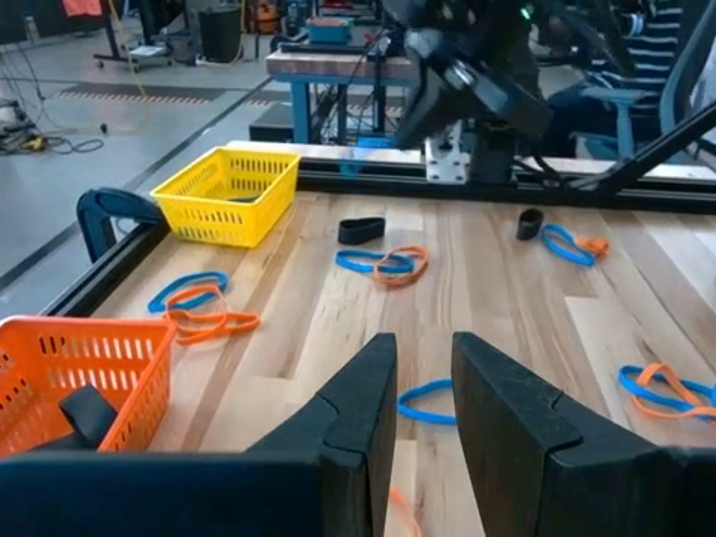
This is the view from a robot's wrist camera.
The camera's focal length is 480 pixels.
Operator: Depth-wise, pixel [679, 348] or pixel [124, 169]: which comes first? Reply in plain English.
Robot: Measured from the camera, the closer of pixel [679, 348] and pixel [124, 169] is pixel [679, 348].
Operator: Can you see whether pixel [669, 381] or pixel [384, 55] is farther from the camera? Reply in plain English.
Robot: Of pixel [669, 381] and pixel [384, 55], the one sitting further away is pixel [384, 55].
Operator: From this vantage point, how far off is pixel [348, 260]? Reply in plain English.
Robot: The z-distance from the camera to pixel [348, 260] is 48.3 cm.
Operator: Pixel [503, 451] vs pixel [454, 109]: is the first one farther from the camera? Reply YES or NO.
Robot: NO
